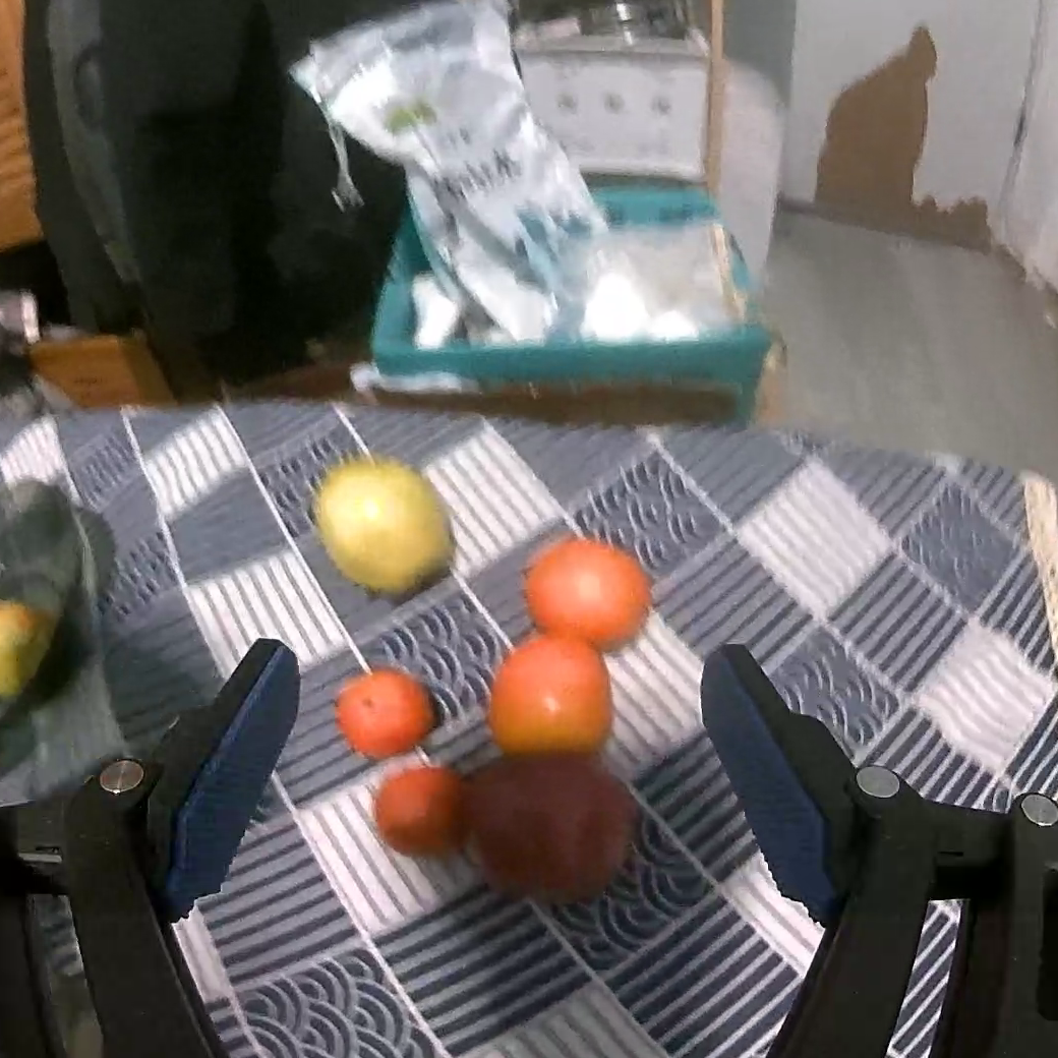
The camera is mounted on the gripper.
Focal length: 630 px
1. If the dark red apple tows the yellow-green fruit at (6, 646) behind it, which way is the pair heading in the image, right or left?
right
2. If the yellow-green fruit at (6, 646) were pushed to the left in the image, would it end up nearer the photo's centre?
no
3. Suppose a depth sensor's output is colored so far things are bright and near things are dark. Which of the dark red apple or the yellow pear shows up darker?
the dark red apple
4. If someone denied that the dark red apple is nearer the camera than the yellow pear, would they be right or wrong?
wrong
